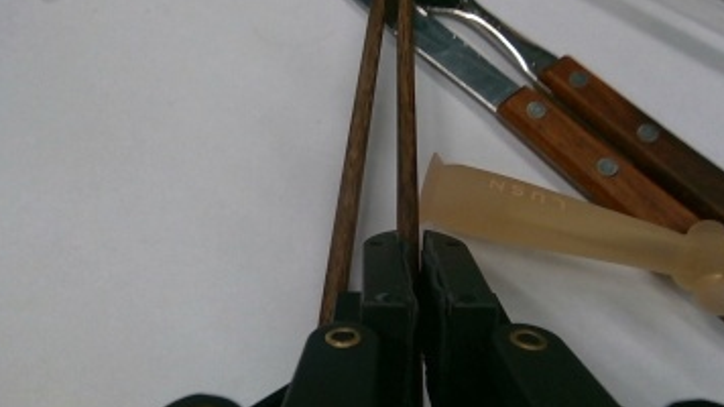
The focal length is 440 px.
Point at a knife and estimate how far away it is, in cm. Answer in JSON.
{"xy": [714, 196], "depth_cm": 12.3}
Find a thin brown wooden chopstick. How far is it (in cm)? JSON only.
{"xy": [338, 275], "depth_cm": 12.4}
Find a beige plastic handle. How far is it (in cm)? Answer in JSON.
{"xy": [478, 204], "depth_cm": 9.7}
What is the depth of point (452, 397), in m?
0.075
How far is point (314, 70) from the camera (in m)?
0.157
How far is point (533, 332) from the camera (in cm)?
7.0
